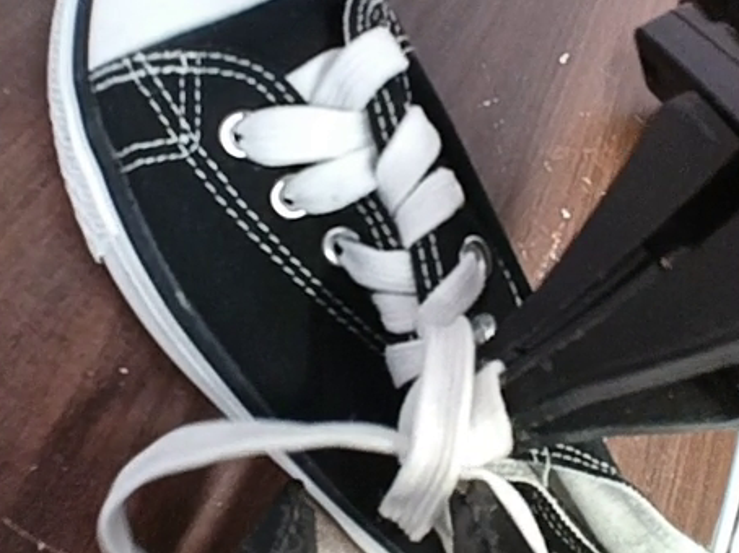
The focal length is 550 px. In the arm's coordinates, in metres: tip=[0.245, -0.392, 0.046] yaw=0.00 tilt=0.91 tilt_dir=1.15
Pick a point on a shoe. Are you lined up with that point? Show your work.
Shoe: pixel (280, 204)
Where the gripper would land if lowered vertically: (386, 505)
Error right in the picture: about -0.021 m
Error up in the picture: about 0.059 m
Picture right, in the arm's axes = (cos(yaw), sin(yaw)) = (cos(0.00), sin(0.00)) = (1.000, 0.000)
Picture up, in the arm's axes = (-sin(yaw), cos(yaw)) = (0.000, 1.000)
Move = error right * picture right + error up * picture up = -0.021 * (1.000, 0.000) + 0.059 * (0.000, 1.000) = (-0.021, 0.059) m
Goal = tip + move = (0.245, -0.392) + (-0.021, 0.059) = (0.224, -0.333) m
Length of the move = sqrt((-0.021)^2 + 0.059^2) = 0.063 m
Lined up (within 0.02 m)? 0.063 >= 0.02, so no
